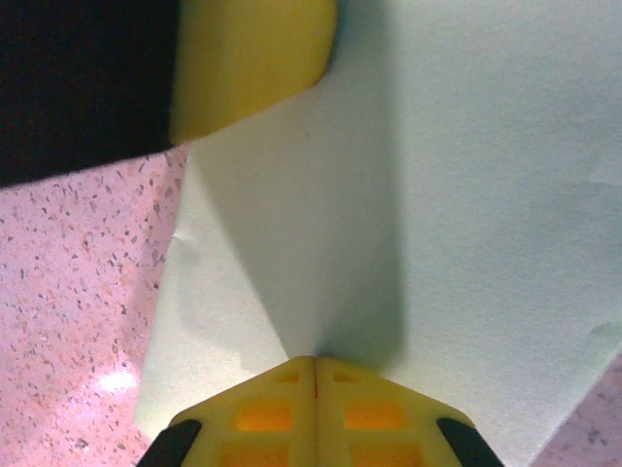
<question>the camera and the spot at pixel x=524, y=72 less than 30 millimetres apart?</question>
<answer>No</answer>
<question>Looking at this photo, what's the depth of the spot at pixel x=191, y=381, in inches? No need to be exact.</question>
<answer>5 inches</answer>
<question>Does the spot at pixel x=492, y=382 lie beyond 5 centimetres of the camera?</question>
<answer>Yes</answer>
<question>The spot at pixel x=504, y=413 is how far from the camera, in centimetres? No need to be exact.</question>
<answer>8 centimetres</answer>
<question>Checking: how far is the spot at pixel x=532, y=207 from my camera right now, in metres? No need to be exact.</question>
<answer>0.07 metres</answer>
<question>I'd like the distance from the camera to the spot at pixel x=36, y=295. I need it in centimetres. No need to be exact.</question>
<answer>15 centimetres</answer>
